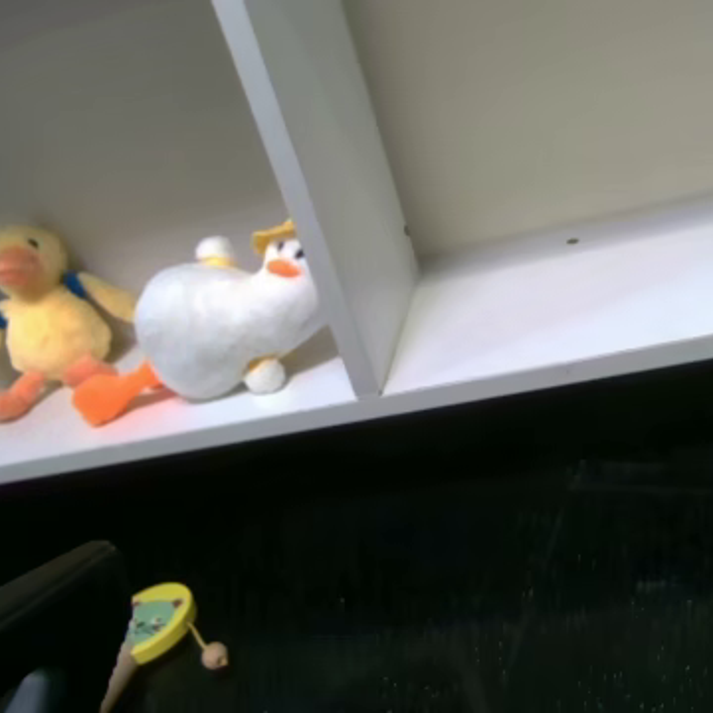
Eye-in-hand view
Which way does the yellow plush duck slide in the picture if it's pulled toward the white plush goose, right or left?
Answer:
right
Reading the objects left to right like words in a sentence, does the yellow plush duck come before or after the white plush goose?
Answer:
before
